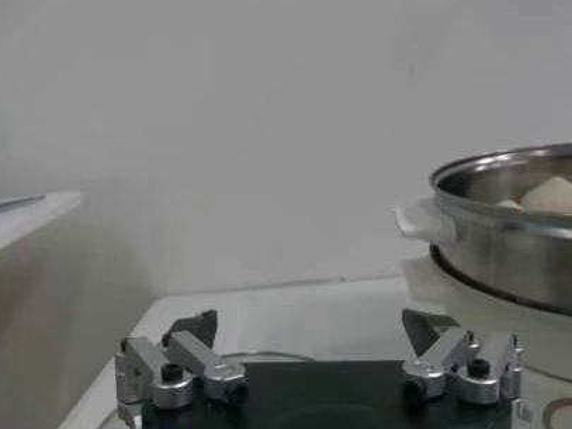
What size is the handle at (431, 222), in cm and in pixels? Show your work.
Real size ≈ 4.1 cm
Edge pixels: (402, 233), (448, 217)
Size in the image = sqrt((448 - 402)^2 + (233 - 217)^2) = 49 px
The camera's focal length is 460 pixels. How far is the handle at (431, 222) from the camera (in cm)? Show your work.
Distance = focal length * real size / size in the image = 460 * 4.1 / 49 = 38.5 cm
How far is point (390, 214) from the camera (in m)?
0.742
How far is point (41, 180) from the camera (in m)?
0.763
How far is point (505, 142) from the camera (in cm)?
70.1
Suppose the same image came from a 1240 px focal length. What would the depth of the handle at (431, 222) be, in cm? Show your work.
Distance = focal length * real size / size in the image = 1240 * 4.1 / 49 = 103.8 cm
